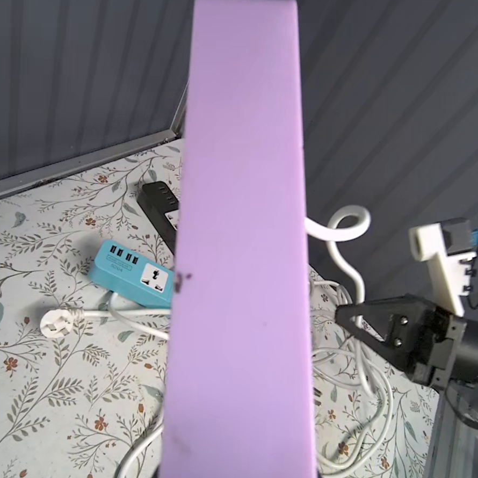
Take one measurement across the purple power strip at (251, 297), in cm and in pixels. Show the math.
Real size ≈ 2.9 cm
Endpoints: (174, 297), (308, 297)
Apparent size = 308 - 174 = 134 px
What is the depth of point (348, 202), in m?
0.670
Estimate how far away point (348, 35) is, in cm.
55.7
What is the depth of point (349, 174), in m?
0.647
